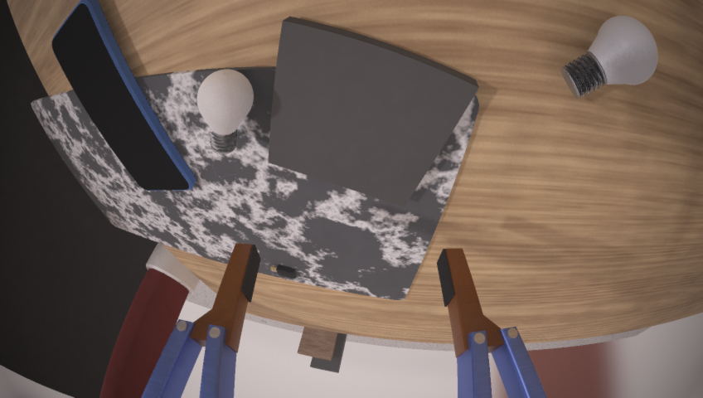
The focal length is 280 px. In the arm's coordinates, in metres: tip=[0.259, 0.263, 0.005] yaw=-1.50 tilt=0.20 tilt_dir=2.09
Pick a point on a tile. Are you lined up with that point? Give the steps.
Tile: at (361, 109)
Spot straight below the gripper: (364, 186)
Gap right in the picture: about -0.003 m
Gap up in the picture: about 0.052 m
Picture right, in the arm's axes = (cos(yaw), sin(yaw)) = (cos(-1.50), sin(-1.50)) = (0.071, -0.997)
Picture up, in the arm's axes = (-sin(yaw), cos(yaw)) = (0.997, 0.071)
Move = gap right * picture right + gap up * picture up = -0.003 * (0.071, -0.997) + 0.052 * (0.997, 0.071) = (0.052, 0.007) m
New position = tip + move = (0.259, 0.263) + (0.052, 0.007) = (0.311, 0.270) m
Distance to move = sqrt(0.052^2 + 0.007^2) = 0.052 m
Lined up (within 0.02 m)? 0.052 >= 0.02, so no
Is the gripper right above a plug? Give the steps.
Plug: at (284, 271)
Spot straight below the gripper: (364, 186)
Gap right in the picture: about -0.068 m
Gap up in the picture: about -0.123 m
Picture right, in the arm's axes = (cos(yaw), sin(yaw)) = (cos(-1.50), sin(-1.50)) = (0.071, -0.997)
Picture up, in the arm's axes = (-sin(yaw), cos(yaw)) = (0.997, 0.071)
Move = gap right * picture right + gap up * picture up = -0.068 * (0.071, -0.997) + (-0.123) * (0.997, 0.071) = (-0.127, 0.059) m
New position = tip + move = (0.259, 0.263) + (-0.127, 0.059) = (0.132, 0.322) m
Distance to move = sqrt((-0.127)^2 + 0.059^2) = 0.140 m
Lined up (within 0.02 m)? 0.140 >= 0.02, so no
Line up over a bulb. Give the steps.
Bulb: at (225, 107)
Spot straight below the gripper: (364, 186)
Gap right in the picture: about -0.056 m
Gap up in the picture: about 0.059 m
Picture right, in the arm's axes = (cos(yaw), sin(yaw)) = (cos(-1.50), sin(-1.50)) = (0.071, -0.997)
Picture up, in the arm's axes = (-sin(yaw), cos(yaw)) = (0.997, 0.071)
Move = gap right * picture right + gap up * picture up = -0.056 * (0.071, -0.997) + 0.059 * (0.997, 0.071) = (0.055, 0.060) m
New position = tip + move = (0.259, 0.263) + (0.055, 0.060) = (0.314, 0.323) m
Distance to move = sqrt(0.055^2 + 0.060^2) = 0.081 m
Lined up to begin with (within 0.02 m)? 0.081 >= 0.02, so no
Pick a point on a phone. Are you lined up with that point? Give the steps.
Phone: at (117, 100)
Spot straight below the gripper: (364, 186)
Gap right in the picture: about -0.154 m
Gap up in the picture: about 0.055 m
Picture right, in the arm's axes = (cos(yaw), sin(yaw)) = (cos(-1.50), sin(-1.50)) = (0.071, -0.997)
Picture up, in the arm's axes = (-sin(yaw), cos(yaw)) = (0.997, 0.071)
Move = gap right * picture right + gap up * picture up = -0.154 * (0.071, -0.997) + 0.055 * (0.997, 0.071) = (0.044, 0.157) m
New position = tip + move = (0.259, 0.263) + (0.044, 0.157) = (0.303, 0.420) m
Distance to move = sqrt(0.044^2 + 0.157^2) = 0.163 m
Lined up (within 0.02 m)? 0.163 >= 0.02, so no
